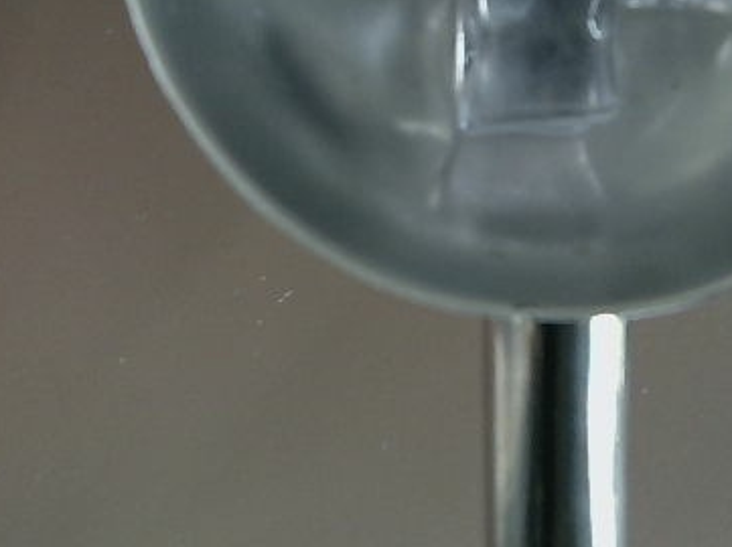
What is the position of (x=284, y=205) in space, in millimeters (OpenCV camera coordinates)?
(-12, -10, 145)

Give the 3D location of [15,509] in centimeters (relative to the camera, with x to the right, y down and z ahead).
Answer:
(-11.8, 8.0, 34.2)

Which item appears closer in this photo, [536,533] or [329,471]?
[536,533]

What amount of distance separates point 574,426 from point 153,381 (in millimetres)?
241

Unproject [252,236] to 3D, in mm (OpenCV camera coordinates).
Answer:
(-37, -13, 311)

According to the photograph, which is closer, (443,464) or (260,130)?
(260,130)

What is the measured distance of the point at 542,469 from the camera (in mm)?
106

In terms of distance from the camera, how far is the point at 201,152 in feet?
1.004

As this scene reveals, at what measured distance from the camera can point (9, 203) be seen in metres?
0.317

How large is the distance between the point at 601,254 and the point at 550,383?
0.033 metres

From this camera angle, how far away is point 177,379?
32.5 centimetres

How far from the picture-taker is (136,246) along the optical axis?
31.6 cm

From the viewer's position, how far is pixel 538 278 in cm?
12.6

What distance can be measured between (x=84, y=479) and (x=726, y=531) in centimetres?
21.9

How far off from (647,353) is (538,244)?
0.626 feet

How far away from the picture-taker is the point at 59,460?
1.104 ft

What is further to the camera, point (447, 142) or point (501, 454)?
point (447, 142)

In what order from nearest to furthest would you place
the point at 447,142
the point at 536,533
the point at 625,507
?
the point at 536,533
the point at 447,142
the point at 625,507

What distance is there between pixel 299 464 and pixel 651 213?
0.700 ft

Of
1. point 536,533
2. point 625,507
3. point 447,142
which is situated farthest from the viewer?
point 625,507

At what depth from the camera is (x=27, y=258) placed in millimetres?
321

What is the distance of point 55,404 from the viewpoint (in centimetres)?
33.2
